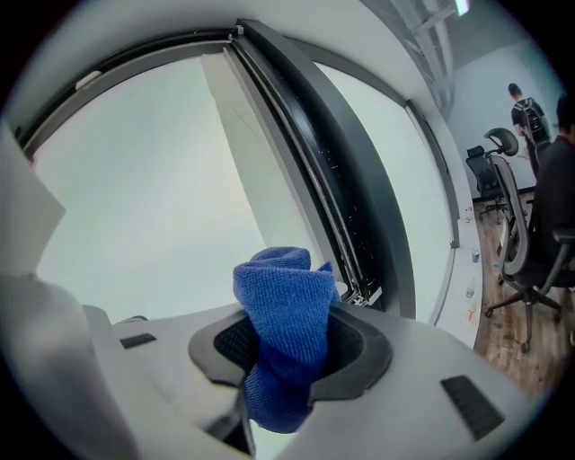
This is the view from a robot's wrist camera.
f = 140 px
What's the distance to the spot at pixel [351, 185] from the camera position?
~18.2 cm.
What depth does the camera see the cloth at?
~5.4 cm.
